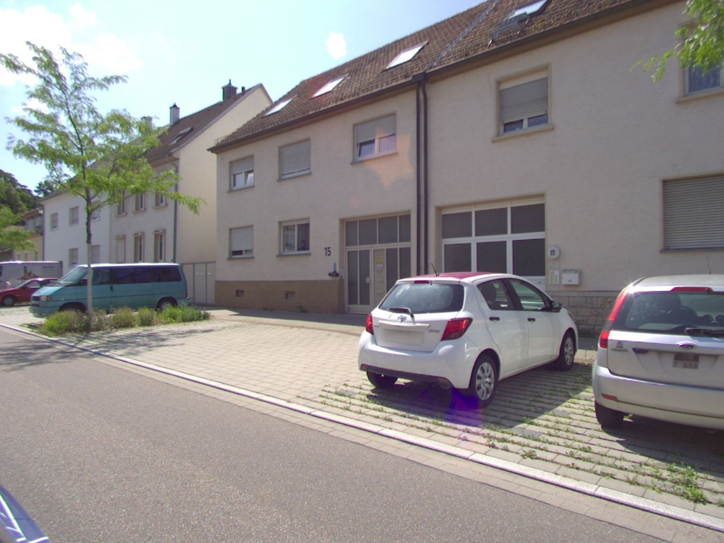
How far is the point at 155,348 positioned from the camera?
33.7 feet

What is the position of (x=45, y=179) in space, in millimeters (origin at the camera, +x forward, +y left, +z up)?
(12645, 8432, 2397)

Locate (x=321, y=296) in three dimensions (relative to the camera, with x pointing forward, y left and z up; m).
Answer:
(16.36, 1.41, -0.85)

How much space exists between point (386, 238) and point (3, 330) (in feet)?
39.6

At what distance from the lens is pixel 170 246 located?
23933 mm

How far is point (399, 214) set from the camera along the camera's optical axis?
14.5 metres

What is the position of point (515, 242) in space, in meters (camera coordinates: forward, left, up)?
(12.05, -3.98, 0.74)

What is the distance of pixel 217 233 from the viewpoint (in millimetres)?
20943

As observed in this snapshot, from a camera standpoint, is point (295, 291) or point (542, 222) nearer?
point (542, 222)

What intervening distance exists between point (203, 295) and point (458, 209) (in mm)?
13803

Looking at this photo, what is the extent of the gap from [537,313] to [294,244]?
1289 cm

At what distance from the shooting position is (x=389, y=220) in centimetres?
1480

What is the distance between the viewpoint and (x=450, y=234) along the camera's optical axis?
44.4 feet

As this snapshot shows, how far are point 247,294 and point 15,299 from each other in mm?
13718

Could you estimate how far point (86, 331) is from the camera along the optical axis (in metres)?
13.0

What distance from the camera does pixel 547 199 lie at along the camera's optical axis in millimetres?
11241

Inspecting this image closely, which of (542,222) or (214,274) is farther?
(214,274)

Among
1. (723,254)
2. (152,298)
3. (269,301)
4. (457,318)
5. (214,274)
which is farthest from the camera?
(214,274)

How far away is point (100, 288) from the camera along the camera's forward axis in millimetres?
15144

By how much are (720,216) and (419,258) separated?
7073 millimetres

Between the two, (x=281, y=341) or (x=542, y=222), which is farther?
(x=542, y=222)

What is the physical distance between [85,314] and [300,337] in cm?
677

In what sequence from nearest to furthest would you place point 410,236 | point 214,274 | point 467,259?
point 467,259 < point 410,236 < point 214,274
